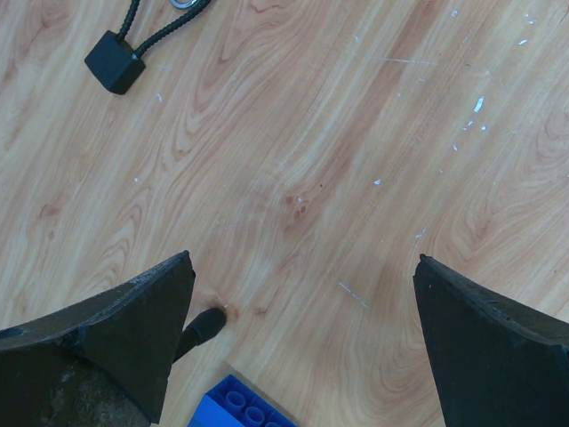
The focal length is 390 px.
Question: The spot at pixel (396, 388) is how far from the camera in m? Just the number.
Answer: 0.227

Question: Which is the closer of the two, the spot at pixel (461, 308) or the spot at pixel (69, 304)?
Answer: spot at pixel (461, 308)

Question: Estimate how far the spot at pixel (379, 295) lies from the spot at pixel (127, 365) in the physical scene. (in m) Just the number.
Answer: 0.166

Question: Taking depth into account, what's the distance between the spot at pixel (69, 304) and the spot at pixel (461, 308) in m? Just the number.
Answer: 0.328

Question: Of the two, the spot at pixel (127, 365) and the spot at pixel (524, 85), which is closest to the camera?
Answer: spot at pixel (127, 365)

Question: Depth to the spot at pixel (379, 295), please. (in m) Just the number.
Answer: 0.231

